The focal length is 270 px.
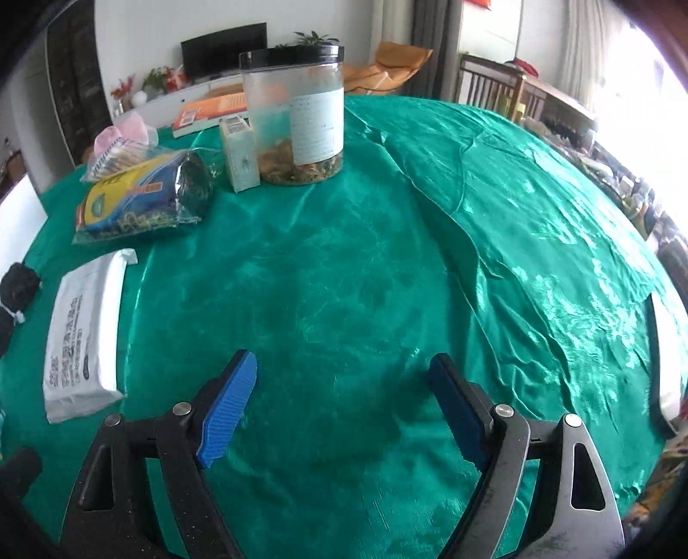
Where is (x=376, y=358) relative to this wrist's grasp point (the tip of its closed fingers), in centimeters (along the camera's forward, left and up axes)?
(0.3, -1.6, 0.0)

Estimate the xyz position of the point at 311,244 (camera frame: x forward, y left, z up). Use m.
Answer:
(0.182, 0.021, 0.029)

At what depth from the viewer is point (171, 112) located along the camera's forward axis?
2080 mm

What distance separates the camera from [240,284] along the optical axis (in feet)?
0.519

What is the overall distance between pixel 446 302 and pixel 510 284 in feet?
0.190

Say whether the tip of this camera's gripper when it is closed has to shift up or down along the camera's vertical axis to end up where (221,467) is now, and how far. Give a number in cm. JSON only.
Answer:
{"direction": "down", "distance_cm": 4.7}

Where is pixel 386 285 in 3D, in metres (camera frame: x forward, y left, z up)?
(0.160, -0.026, 0.001)

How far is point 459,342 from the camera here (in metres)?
0.138

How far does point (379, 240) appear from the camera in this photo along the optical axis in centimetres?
18.7

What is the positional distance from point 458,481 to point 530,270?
0.527 ft

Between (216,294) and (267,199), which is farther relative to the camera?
(267,199)

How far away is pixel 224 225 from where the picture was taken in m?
0.193

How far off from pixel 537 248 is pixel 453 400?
0.179 metres

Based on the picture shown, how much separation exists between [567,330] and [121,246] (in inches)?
14.24

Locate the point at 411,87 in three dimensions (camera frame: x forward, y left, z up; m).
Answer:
(2.167, -0.731, 2.102)

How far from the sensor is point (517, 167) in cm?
28.5

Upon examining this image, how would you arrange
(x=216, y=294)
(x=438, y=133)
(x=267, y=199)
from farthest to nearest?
(x=438, y=133), (x=267, y=199), (x=216, y=294)

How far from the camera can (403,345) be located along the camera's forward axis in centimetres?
13.7

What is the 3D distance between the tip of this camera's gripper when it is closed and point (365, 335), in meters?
0.019

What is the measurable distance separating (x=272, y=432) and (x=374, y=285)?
100 millimetres

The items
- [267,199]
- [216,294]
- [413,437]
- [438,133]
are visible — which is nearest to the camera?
[413,437]

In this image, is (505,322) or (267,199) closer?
(505,322)

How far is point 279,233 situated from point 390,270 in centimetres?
8.4

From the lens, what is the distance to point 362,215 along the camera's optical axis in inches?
8.05

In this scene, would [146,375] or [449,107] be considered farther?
[449,107]

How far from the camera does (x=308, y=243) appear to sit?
182 mm

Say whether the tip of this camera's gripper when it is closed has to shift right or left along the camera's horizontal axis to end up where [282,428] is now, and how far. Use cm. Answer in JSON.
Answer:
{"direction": "left", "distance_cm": 2.9}
